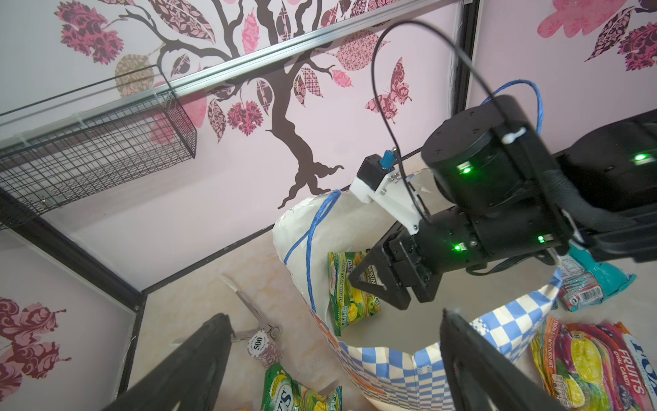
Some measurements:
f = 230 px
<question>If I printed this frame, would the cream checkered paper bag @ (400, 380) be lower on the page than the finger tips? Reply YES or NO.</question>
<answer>YES</answer>
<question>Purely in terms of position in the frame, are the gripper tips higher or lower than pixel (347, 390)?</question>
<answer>higher</answer>
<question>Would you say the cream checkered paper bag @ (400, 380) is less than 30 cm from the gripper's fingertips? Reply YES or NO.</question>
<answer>YES</answer>
